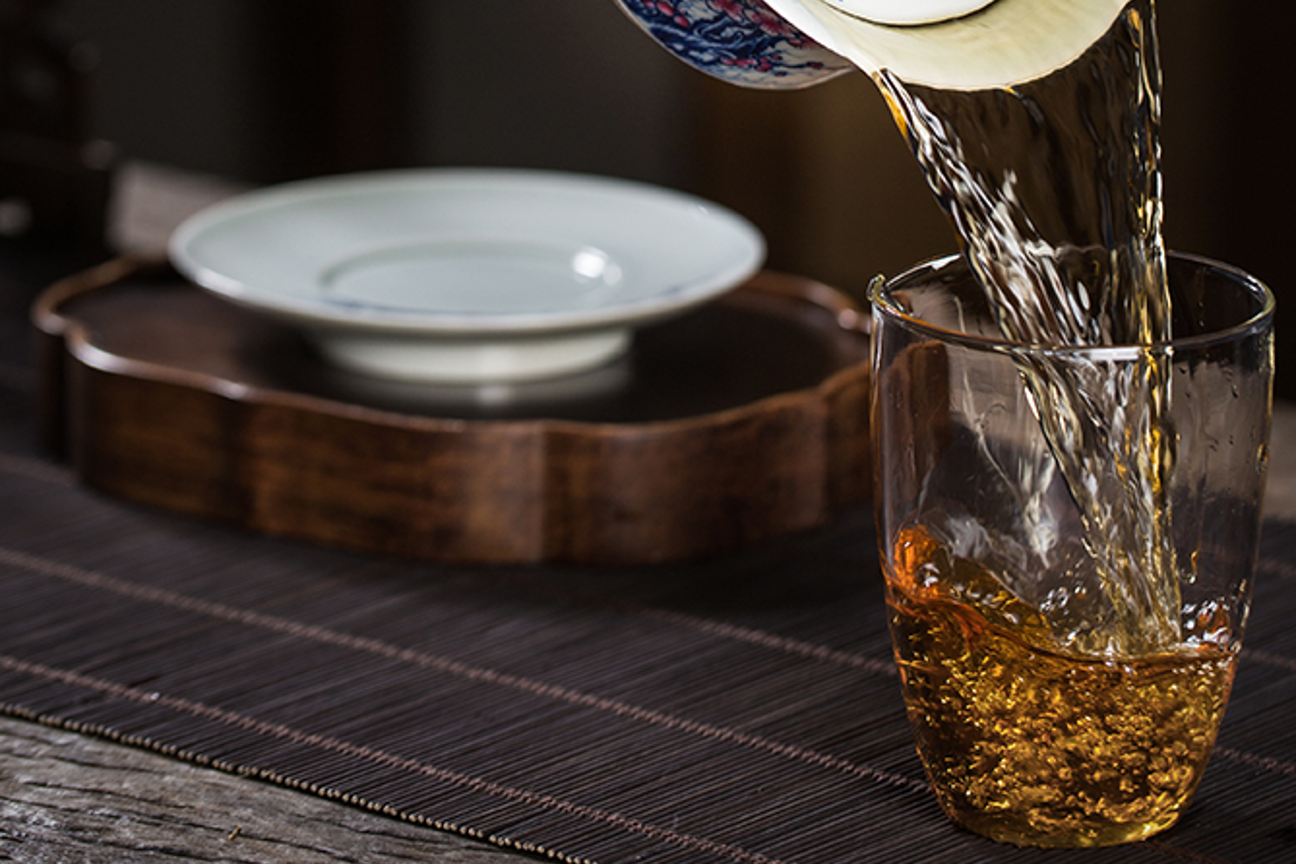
The breadth of the glass cup at pixel (1066, 551) is about 61 millimetres.
End to end, the white porcelain saucer spans about 125 millimetres.
In the real world, the longest dimension of the wooden tray is about 163 millimetres.
